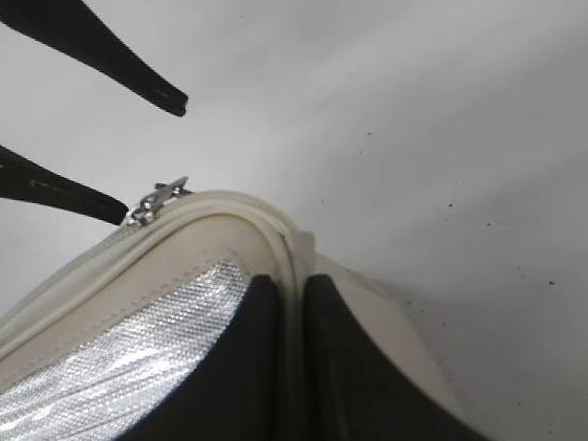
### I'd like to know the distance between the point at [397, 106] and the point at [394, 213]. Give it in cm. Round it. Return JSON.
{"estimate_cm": 5}

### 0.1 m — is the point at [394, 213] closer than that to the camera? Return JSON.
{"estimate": false}

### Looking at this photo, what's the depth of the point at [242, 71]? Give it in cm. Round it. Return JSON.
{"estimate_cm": 27}

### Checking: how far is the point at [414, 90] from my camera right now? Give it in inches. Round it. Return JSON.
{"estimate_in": 9}

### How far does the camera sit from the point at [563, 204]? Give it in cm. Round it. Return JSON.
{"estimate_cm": 19}

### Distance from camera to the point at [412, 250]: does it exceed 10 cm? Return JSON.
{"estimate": true}

